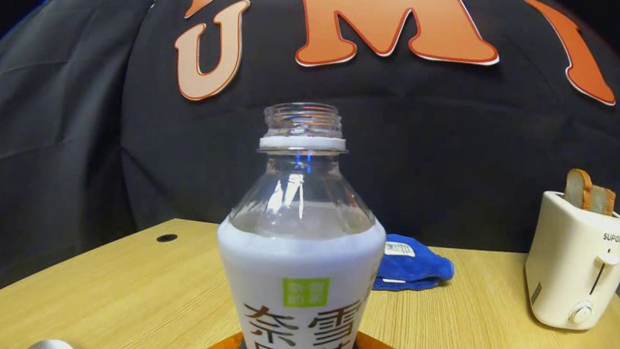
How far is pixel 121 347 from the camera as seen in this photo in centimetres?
15.6

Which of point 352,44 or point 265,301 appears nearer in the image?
point 265,301

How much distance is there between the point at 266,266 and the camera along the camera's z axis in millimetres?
59

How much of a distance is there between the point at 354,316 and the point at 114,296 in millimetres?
399

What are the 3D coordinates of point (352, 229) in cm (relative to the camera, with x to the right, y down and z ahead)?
(1.2, 1.7, 6.9)

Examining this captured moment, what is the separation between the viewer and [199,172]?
2.004 ft

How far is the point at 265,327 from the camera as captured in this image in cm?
6.5

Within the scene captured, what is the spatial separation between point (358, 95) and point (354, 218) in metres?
0.399

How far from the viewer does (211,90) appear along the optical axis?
1.854 feet

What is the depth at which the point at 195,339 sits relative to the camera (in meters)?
0.193

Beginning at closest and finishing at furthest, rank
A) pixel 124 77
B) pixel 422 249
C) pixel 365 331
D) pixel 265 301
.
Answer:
pixel 265 301
pixel 365 331
pixel 422 249
pixel 124 77

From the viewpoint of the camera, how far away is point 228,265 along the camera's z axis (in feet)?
0.223

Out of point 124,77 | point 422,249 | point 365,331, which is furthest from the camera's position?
point 124,77

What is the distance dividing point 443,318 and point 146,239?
2.152 ft

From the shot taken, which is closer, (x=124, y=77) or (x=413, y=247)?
(x=413, y=247)

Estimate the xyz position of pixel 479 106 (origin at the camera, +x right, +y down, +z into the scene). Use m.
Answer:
(0.273, -0.142, 0.337)

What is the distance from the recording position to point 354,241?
2.60 inches

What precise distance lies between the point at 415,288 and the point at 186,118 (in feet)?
2.147

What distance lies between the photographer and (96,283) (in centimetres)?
29.4

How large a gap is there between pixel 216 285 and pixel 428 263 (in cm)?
30.1

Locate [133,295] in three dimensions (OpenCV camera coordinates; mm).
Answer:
(-269, 191, 273)

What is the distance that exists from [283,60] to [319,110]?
470 millimetres

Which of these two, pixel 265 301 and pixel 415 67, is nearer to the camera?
pixel 265 301
